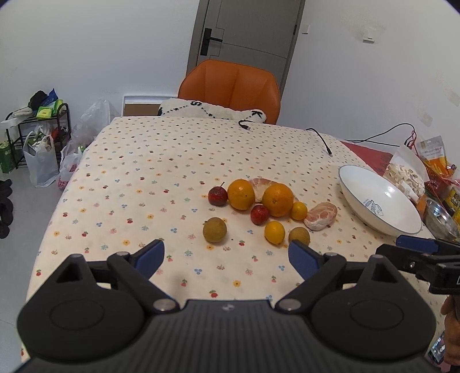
Q1. The round brown-green fruit seen at 214,228 less wide than 6 cm?
A1. yes

Q2. Which lies at the greater depth: the small yellow fruit seen at 273,232 or the white bowl?
A2. the white bowl

Q3. Check whether the red fruit seen at 259,213 measures more than 1 cm from side to side.
A3. yes

